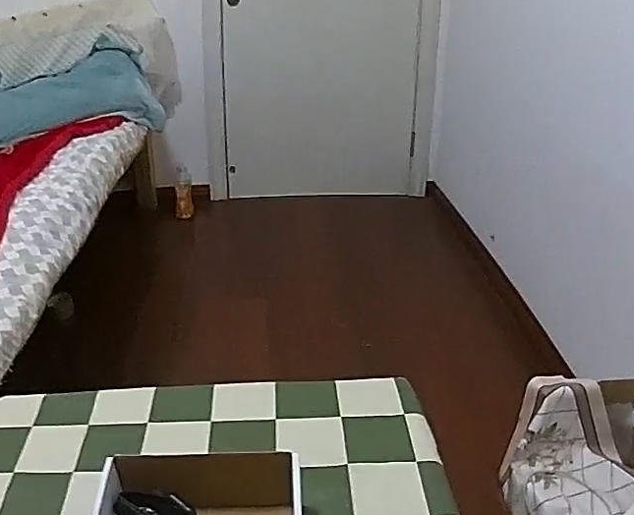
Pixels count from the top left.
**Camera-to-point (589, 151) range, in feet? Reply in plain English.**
Approximately 4.4 ft.

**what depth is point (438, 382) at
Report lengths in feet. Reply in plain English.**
4.9 ft or so.

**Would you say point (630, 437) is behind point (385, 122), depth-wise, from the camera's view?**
No.

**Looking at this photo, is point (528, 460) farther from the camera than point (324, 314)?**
No.

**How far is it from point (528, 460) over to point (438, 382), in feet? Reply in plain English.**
1.9 ft

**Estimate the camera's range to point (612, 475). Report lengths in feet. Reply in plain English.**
3.1 ft.

